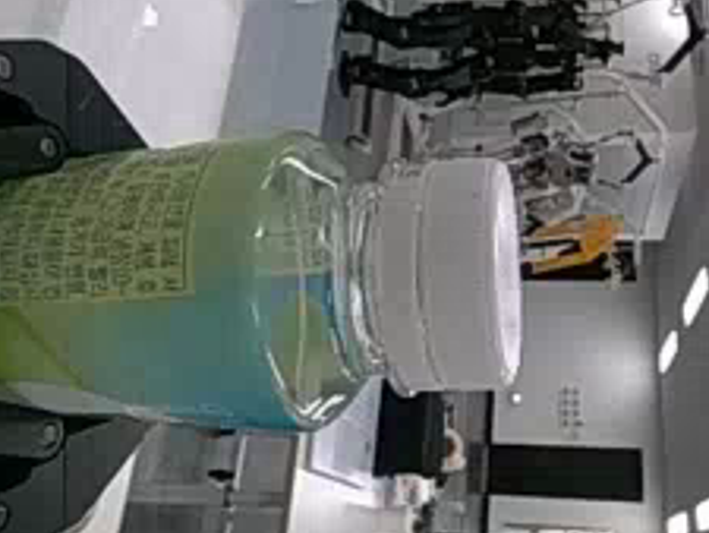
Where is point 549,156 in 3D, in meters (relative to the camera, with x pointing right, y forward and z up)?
(1.224, 4.176, 0.690)

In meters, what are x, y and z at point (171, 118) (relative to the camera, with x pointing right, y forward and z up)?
(-0.126, 0.504, 0.104)

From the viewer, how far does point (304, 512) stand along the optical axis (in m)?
1.056

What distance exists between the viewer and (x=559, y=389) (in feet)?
23.153

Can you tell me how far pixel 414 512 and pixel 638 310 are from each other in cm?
606.5

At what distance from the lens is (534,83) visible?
3246 mm

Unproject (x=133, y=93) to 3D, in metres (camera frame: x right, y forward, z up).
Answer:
(-0.138, 0.461, 0.110)

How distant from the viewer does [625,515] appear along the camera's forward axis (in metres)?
6.675

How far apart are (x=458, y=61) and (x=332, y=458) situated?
2.616m

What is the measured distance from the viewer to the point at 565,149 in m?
4.150

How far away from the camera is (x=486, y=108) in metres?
4.684

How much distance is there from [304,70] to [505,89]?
296.1 centimetres

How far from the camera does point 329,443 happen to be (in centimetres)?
114.6

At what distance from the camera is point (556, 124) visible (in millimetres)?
4355

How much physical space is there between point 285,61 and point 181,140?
0.397 ft

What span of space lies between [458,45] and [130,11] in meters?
2.944

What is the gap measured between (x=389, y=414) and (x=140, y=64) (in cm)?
107.2

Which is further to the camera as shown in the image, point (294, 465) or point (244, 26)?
point (294, 465)

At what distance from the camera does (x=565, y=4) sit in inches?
119.20
